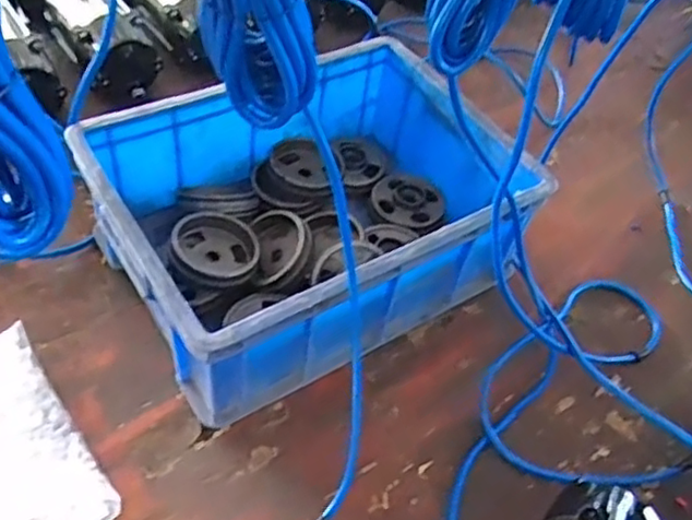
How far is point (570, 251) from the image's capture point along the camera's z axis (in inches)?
34.17

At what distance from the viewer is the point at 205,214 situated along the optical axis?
71.5cm

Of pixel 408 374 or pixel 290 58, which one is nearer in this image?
pixel 290 58

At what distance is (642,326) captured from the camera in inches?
30.62

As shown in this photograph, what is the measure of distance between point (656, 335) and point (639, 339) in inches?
0.73

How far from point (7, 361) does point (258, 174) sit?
1.074 feet

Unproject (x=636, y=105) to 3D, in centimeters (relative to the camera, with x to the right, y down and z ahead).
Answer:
(39.4, -20.9, 93.3)

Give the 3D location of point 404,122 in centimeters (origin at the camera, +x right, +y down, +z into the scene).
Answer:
(7.4, -17.3, 87.1)

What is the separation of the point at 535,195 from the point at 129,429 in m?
0.456

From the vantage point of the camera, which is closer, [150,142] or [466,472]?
[466,472]

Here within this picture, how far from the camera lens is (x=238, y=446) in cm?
63.5

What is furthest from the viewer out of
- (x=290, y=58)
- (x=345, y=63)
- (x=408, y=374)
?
(x=345, y=63)

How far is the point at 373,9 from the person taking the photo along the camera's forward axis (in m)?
1.074

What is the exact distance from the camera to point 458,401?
2.231 ft

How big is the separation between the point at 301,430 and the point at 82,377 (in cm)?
21.4

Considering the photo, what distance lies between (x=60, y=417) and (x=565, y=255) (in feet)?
2.001

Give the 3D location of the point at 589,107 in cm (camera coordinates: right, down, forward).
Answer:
(34.3, -21.4, 96.6)

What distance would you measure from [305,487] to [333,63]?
471 millimetres

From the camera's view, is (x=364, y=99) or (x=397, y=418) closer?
(x=397, y=418)

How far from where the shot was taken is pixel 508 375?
702 mm

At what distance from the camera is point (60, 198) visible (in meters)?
0.317

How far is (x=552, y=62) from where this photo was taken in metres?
1.052

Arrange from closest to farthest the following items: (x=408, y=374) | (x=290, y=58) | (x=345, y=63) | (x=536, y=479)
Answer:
(x=290, y=58) < (x=536, y=479) < (x=408, y=374) < (x=345, y=63)
